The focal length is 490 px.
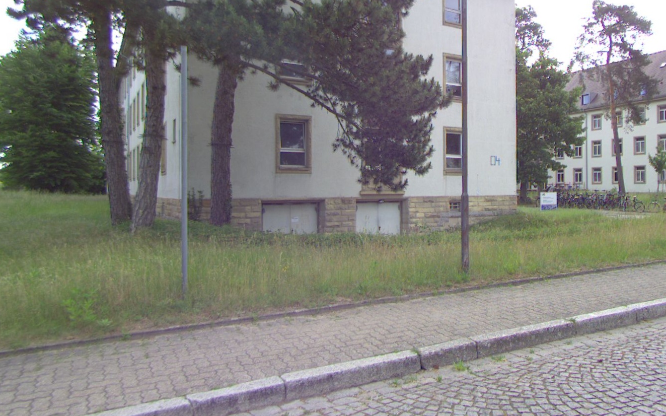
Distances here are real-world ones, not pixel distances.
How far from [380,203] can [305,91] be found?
22.2 feet

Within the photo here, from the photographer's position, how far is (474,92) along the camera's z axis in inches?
942

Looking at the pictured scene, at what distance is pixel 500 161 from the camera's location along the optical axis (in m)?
24.9

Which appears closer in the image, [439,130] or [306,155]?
[306,155]

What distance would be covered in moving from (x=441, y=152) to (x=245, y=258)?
1744 centimetres

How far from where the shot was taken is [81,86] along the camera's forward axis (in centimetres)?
4680

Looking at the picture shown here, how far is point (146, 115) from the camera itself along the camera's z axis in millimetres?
12631

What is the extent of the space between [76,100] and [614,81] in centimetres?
5346

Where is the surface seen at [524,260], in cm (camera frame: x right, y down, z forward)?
(329, 87, 824)

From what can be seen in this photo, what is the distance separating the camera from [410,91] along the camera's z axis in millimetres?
9543

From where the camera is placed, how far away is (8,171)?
147 feet

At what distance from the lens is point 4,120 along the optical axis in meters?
47.0

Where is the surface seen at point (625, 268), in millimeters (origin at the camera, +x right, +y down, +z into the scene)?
(4988, 996, 8050)

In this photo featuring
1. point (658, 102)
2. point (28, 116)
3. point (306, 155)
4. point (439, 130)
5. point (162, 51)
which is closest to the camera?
point (162, 51)

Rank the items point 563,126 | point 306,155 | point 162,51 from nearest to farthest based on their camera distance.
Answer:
point 162,51 → point 306,155 → point 563,126

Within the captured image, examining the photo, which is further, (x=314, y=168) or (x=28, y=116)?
(x=28, y=116)

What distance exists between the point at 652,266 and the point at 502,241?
2.92 meters

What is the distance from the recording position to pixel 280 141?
2325 cm

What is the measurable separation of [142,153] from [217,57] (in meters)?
4.40

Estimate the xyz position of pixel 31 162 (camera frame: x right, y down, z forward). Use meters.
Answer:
(-25.19, -3.79, 43.00)

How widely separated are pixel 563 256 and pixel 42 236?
11.7 meters

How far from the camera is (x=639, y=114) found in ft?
189

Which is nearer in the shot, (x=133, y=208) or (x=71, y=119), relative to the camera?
(x=133, y=208)
